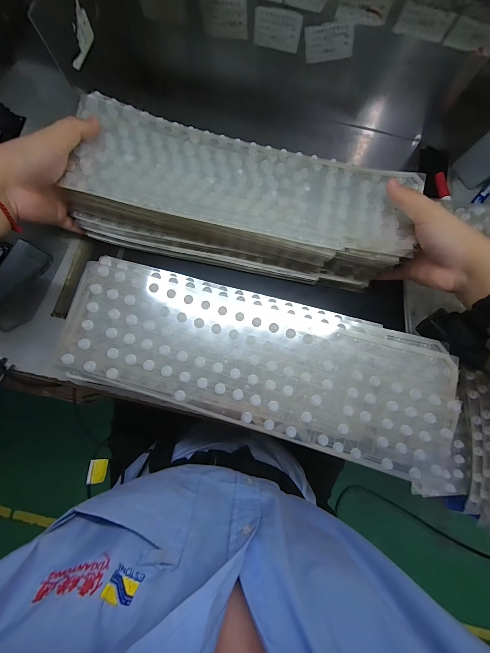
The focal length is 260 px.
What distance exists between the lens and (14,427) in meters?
1.070

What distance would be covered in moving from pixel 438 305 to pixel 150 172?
1.341ft

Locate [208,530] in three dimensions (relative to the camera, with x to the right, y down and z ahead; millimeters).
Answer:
(-31, 175, 218)

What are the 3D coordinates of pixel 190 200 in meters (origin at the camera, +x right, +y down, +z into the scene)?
(-0.063, -0.145, 0.304)

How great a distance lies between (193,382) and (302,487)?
0.304 m

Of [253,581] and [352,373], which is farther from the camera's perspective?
[352,373]

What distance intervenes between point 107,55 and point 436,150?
51.5 cm

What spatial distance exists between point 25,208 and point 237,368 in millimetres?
278

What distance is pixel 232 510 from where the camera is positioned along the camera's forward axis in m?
0.252

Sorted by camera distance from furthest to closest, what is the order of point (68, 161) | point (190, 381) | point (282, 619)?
1. point (68, 161)
2. point (190, 381)
3. point (282, 619)

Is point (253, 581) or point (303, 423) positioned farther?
point (303, 423)

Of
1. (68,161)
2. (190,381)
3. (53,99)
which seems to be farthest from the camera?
(53,99)

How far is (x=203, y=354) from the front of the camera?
0.268 meters

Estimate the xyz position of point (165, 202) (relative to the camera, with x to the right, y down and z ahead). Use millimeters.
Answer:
(-90, -141, 301)

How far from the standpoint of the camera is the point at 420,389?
0.268 metres

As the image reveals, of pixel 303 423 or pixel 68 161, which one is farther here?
pixel 68 161

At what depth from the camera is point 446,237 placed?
26.2 cm

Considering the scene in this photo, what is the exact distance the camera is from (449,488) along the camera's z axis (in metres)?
0.339

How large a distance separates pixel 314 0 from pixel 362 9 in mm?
57

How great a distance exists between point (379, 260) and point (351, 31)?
0.956 ft

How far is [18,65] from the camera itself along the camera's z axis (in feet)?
1.417

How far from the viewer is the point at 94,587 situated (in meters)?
0.156

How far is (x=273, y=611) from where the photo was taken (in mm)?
170
